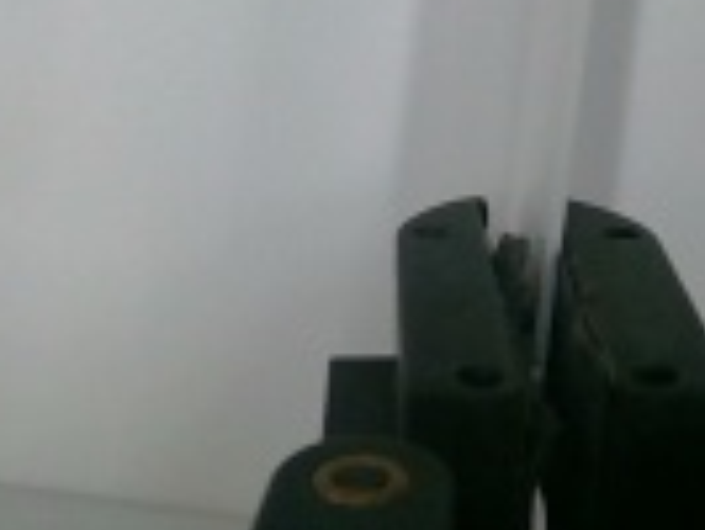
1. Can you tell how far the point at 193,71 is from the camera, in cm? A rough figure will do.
19
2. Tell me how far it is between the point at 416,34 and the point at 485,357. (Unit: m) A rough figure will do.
0.11
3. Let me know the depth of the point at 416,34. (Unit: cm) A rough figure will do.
19
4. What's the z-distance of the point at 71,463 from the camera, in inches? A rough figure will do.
7
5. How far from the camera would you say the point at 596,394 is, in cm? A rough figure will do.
8
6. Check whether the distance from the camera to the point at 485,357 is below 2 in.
nope
